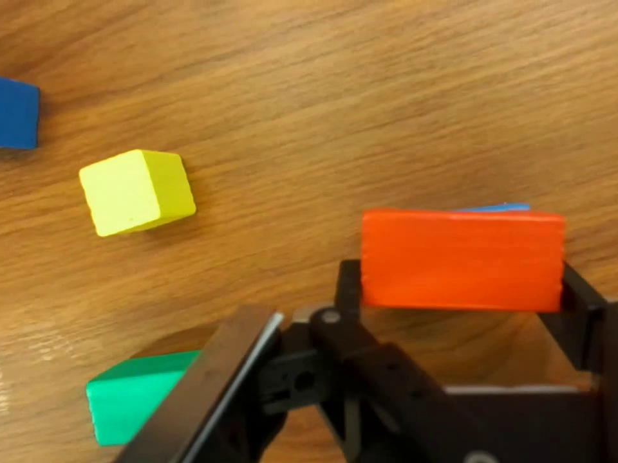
Input: What gripper opening do I need for the orange block at (x=463, y=260) (m)? Digits only.
Output: 0.031
Input: From the image, estimate how long the orange block at (x=463, y=260) really is. Use m. Digits only.
Output: 0.063
